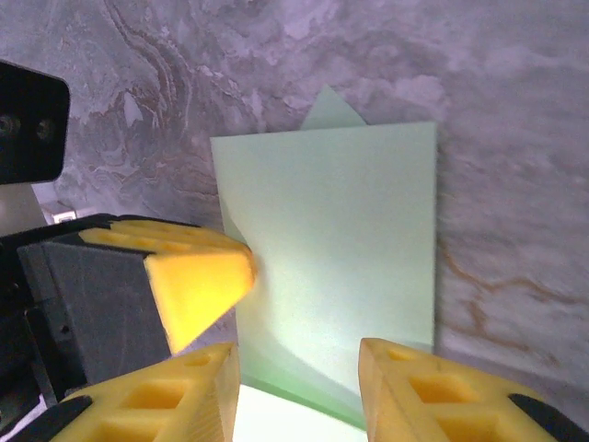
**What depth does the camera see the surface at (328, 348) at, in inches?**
about 5.3 in

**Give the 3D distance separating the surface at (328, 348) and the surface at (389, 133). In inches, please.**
about 3.2 in

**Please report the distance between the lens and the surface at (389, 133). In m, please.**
about 0.096 m

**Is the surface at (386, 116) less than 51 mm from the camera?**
no

